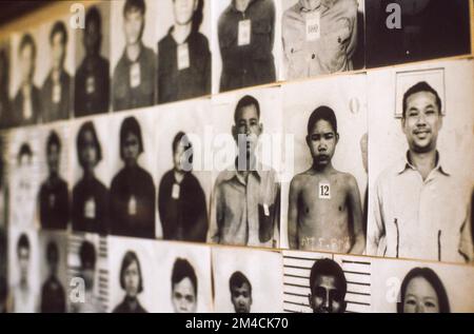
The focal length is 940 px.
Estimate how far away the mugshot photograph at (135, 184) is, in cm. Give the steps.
Edge pixels: (132, 116), (132, 236)
Real size ≈ 14.5 cm
Size in pixels = 236 − 116 = 120 px
Distance = focal length × real size ÷ size in pixels = 940 × 14.5 ÷ 120 = 113.6 cm
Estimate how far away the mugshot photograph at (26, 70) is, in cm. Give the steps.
Edge pixels: (26, 34), (25, 125)
Real size ≈ 12.8 cm
Size in pixels = √((26 − 25)² + (125 − 34)²) = 91 px
Distance = focal length × real size ÷ size in pixels = 940 × 12.8 ÷ 91 = 132.2 cm
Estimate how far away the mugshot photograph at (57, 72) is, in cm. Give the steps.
Edge pixels: (56, 21), (56, 120)
Real size ≈ 13.2 cm
Size in pixels = 120 − 21 = 99 px
Distance = focal length × real size ÷ size in pixels = 940 × 13.2 ÷ 99 = 125.3 cm
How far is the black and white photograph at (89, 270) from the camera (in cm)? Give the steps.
Edge pixels: (88, 232), (88, 312)
Real size ≈ 10.0 cm
Size in pixels = 312 − 232 = 80 px
Distance = focal length × real size ÷ size in pixels = 940 × 10.0 ÷ 80 = 117.5 cm
